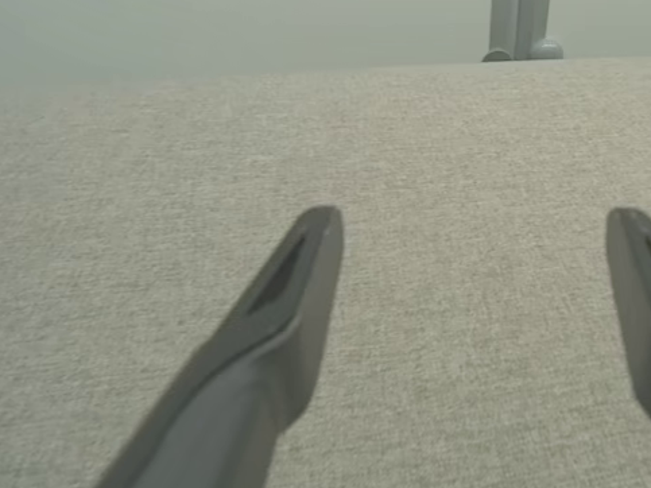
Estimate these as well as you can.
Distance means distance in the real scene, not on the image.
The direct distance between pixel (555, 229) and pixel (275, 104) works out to 0.16 m.
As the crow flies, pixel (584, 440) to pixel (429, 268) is 0.08 m.
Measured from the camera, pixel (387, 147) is 0.29 m away.
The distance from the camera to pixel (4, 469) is 0.19 m.
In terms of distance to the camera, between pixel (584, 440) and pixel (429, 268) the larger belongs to pixel (429, 268).
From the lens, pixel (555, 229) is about 0.23 m away.
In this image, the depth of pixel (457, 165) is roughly 0.27 m.
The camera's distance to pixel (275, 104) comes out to 0.33 m.
